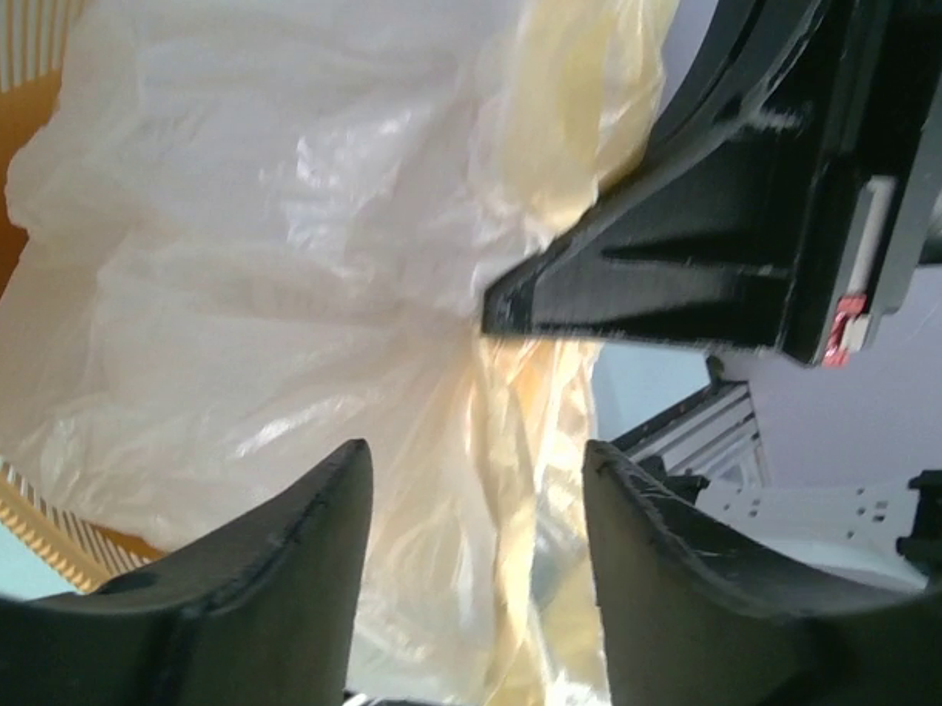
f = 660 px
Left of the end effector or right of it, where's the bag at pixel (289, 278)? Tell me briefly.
Horizontally, the bag at pixel (289, 278) is offset from the gripper to the left.
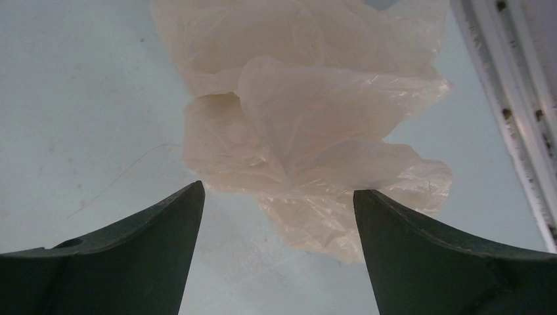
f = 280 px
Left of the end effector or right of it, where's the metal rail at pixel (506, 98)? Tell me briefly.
Horizontally, the metal rail at pixel (506, 98) is offset from the gripper to the right.
